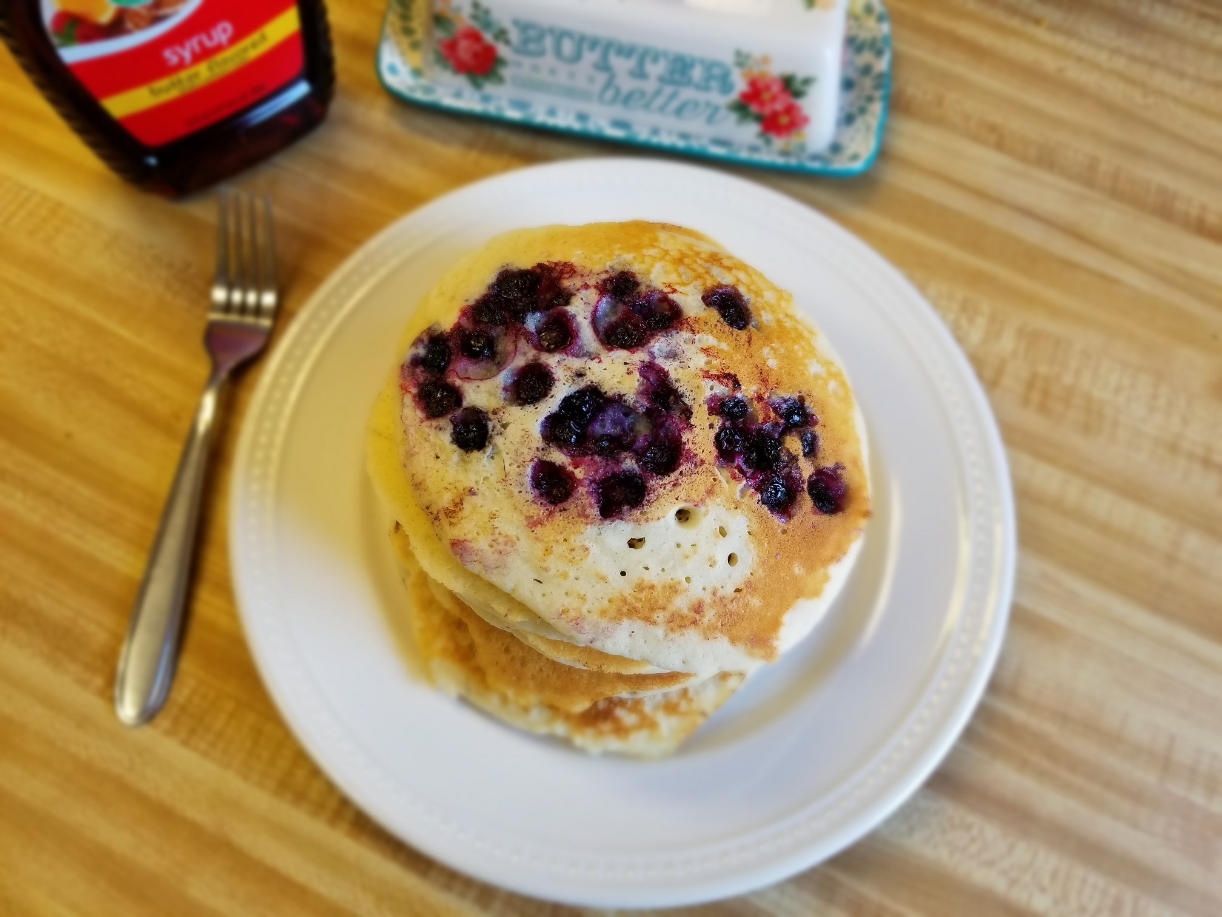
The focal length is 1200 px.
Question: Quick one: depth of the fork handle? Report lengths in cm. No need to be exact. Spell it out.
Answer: Thirty-nine centimetres.

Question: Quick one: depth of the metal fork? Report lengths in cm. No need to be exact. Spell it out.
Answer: Forty centimetres.

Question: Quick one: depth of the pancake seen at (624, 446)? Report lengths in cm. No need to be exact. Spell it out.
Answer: Thirty-four centimetres.

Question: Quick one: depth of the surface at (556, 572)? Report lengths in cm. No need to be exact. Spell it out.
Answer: Thirty-three centimetres.

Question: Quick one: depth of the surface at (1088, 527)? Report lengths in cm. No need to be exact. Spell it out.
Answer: Forty-three centimetres.

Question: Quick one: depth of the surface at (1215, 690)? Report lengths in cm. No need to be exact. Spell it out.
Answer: Forty-one centimetres.

